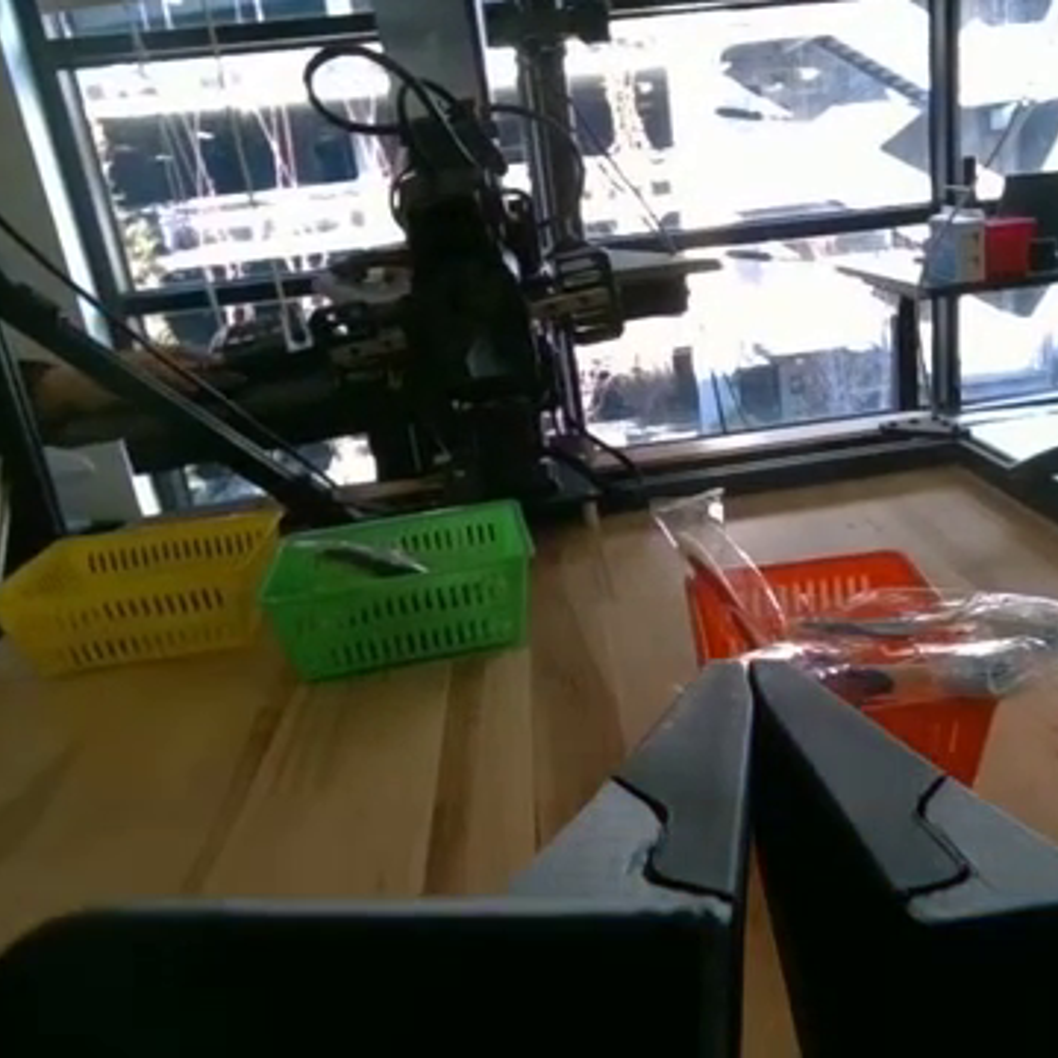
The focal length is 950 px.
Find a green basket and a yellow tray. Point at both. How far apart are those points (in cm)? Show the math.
Green basket: at (360, 621), depth: about 53.3 cm
Yellow tray: at (124, 598), depth: about 56.8 cm
Difference across the image: about 15.4 cm
Depth difference = 56.8 - 53.3 = 3.5 cm
Distance = sqrt(difference across the image^2 + depth difference^2) = sqrt(15.4^2 + 3.5^2) = 15.8 cm
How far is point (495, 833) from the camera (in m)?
0.395
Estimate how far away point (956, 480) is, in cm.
75.3
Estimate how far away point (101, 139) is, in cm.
315.5
